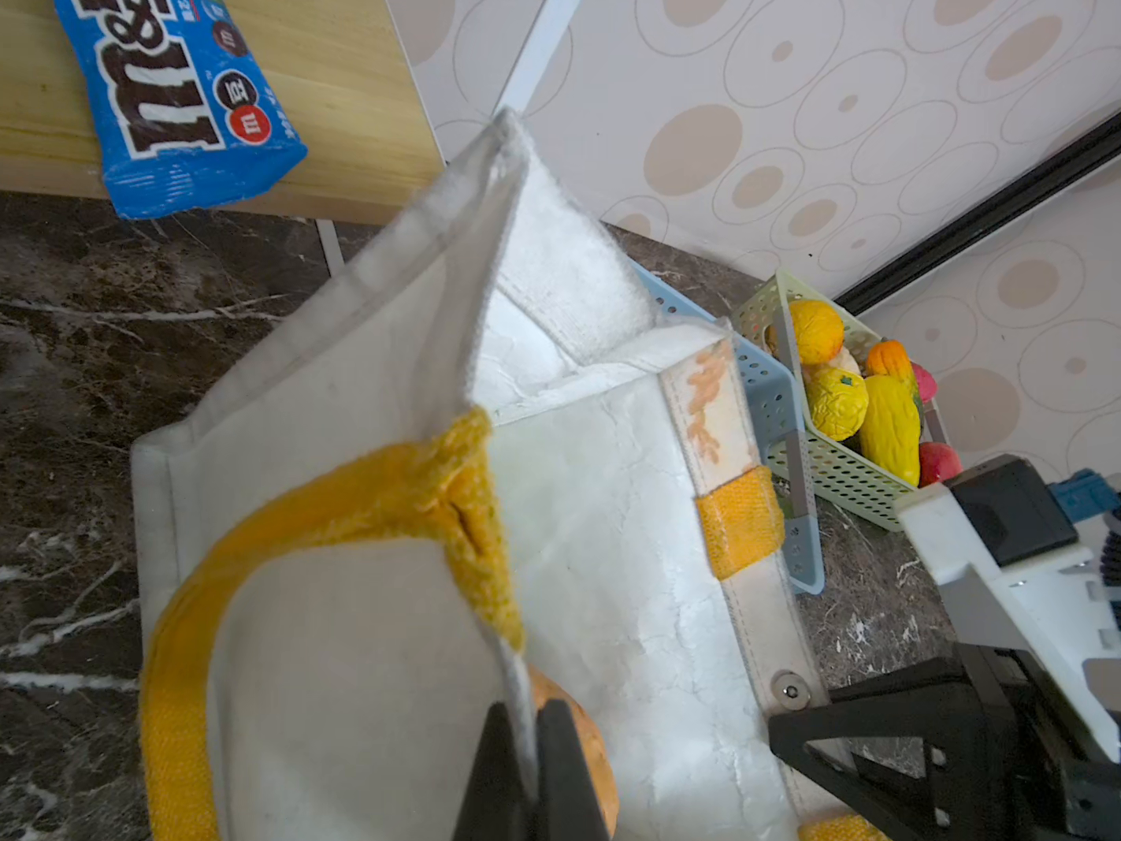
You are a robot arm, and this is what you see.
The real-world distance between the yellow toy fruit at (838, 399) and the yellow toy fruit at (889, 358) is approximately 12 cm.
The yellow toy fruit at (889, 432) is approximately 6 cm in width.
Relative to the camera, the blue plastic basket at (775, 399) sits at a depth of 51 cm.
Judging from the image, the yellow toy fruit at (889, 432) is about 10 cm long.
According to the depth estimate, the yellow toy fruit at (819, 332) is 57 cm from the camera.
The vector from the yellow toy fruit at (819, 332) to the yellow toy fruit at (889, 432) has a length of 13 cm.
